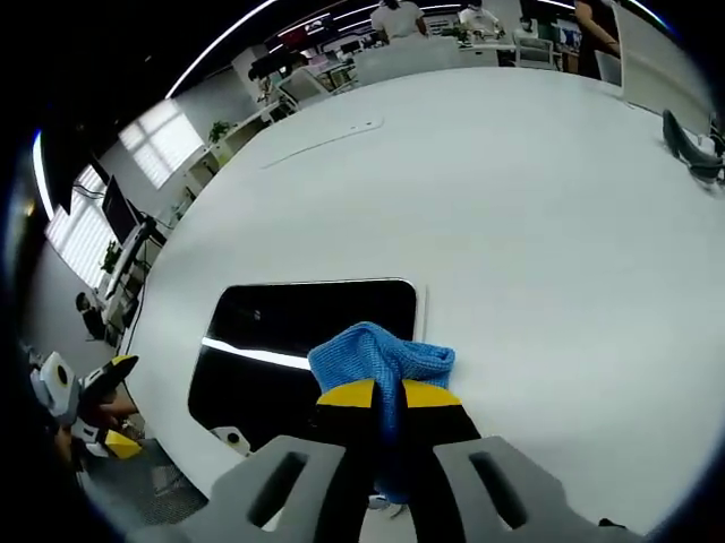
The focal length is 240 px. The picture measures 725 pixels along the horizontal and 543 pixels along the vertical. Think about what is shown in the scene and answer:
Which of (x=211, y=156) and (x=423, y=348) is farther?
(x=211, y=156)

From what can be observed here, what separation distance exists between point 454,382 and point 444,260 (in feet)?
0.295

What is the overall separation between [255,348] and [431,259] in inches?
6.47

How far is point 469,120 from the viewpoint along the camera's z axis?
304 mm

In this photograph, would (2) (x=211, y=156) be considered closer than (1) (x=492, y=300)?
No

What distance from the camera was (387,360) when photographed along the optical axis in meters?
0.109

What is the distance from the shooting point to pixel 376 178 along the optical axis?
0.897 feet

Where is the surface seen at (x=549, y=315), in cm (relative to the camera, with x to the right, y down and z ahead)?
(11.3, 2.6, 12.3)

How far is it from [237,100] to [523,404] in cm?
549.5

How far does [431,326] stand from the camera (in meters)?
0.148

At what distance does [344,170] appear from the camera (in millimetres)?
315

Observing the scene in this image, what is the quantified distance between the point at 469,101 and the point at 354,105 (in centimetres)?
35.2

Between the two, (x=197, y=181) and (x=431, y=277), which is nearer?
(x=431, y=277)

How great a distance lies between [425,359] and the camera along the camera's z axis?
0.107 metres

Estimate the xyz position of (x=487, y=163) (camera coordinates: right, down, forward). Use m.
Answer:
(0.126, -0.126, 0.227)

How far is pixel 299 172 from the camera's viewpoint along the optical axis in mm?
373

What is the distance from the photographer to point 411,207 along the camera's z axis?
8.68 inches

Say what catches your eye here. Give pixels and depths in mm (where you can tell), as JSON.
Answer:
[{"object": "mirror", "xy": [295, 339]}, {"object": "blue cloth", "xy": [381, 356], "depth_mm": 111}]
